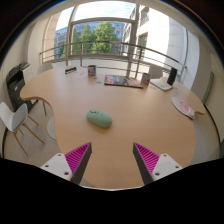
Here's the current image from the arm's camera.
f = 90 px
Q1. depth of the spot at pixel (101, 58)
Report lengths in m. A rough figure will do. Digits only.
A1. 1.69

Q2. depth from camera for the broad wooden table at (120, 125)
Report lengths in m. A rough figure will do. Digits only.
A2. 0.32

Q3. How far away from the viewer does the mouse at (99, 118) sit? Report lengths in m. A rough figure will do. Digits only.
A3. 0.30

